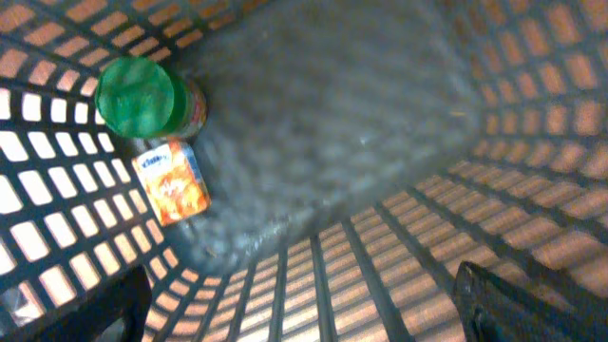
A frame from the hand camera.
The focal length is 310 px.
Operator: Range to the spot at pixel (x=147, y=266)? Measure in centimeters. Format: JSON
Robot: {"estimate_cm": 28.2}
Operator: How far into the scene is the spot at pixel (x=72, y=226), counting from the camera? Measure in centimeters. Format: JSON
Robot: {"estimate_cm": 23.3}
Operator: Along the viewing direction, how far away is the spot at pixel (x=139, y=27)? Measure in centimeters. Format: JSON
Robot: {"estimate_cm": 25.3}
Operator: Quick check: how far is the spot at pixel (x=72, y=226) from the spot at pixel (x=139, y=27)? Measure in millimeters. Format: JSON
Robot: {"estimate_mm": 168}
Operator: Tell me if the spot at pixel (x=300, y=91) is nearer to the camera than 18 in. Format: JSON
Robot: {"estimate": true}
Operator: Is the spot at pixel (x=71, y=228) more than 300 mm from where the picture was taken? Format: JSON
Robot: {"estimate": false}
